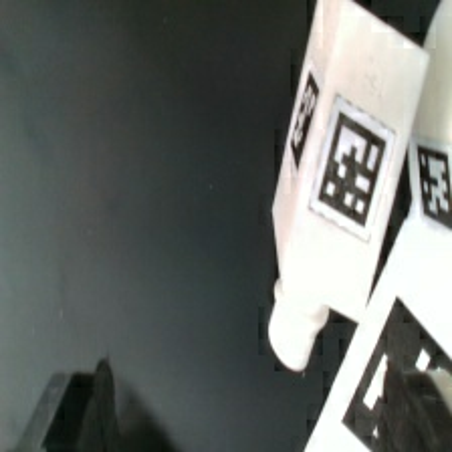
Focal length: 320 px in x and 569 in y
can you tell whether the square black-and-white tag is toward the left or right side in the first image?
right
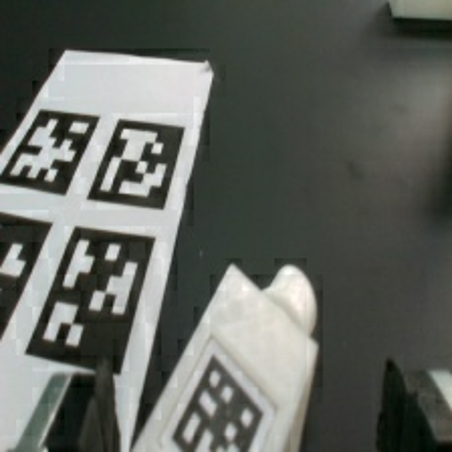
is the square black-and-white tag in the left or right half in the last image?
left
